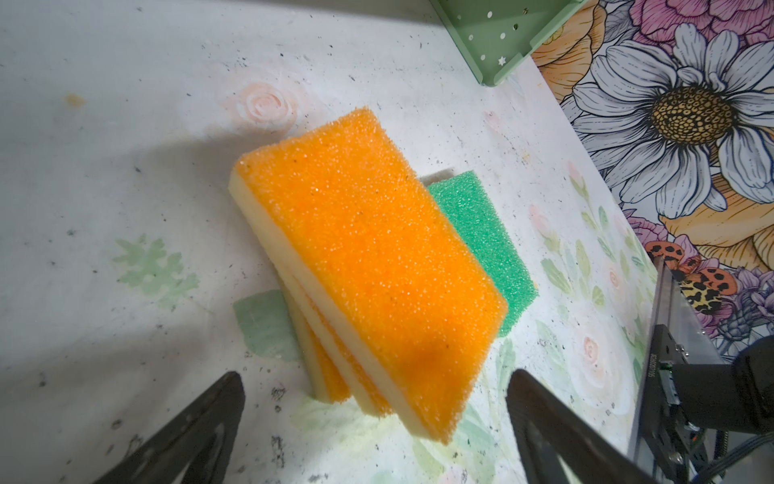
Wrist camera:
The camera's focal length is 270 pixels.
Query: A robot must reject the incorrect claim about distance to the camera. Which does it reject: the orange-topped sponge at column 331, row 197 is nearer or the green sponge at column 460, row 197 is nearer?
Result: the green sponge is nearer
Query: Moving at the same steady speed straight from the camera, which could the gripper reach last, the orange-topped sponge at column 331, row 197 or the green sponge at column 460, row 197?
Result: the green sponge
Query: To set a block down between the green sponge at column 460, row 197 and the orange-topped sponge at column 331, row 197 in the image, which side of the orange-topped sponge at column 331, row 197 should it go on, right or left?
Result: right
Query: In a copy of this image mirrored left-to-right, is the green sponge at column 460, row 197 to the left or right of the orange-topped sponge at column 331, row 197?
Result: left
